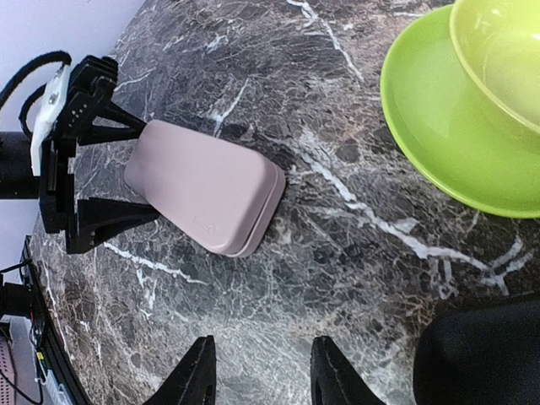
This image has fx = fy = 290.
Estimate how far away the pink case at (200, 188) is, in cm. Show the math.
True size ≈ 6.8 cm
Endpoints: (181, 230), (223, 140)
Size in the image = √((223 - 181)² + (230 - 140)²) = 99 px
Depth = focal length × true size / size in the image = 290 × 6.8 / 99 = 19.9 cm
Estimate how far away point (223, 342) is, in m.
0.19
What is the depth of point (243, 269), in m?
0.20
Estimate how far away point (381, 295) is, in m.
0.14
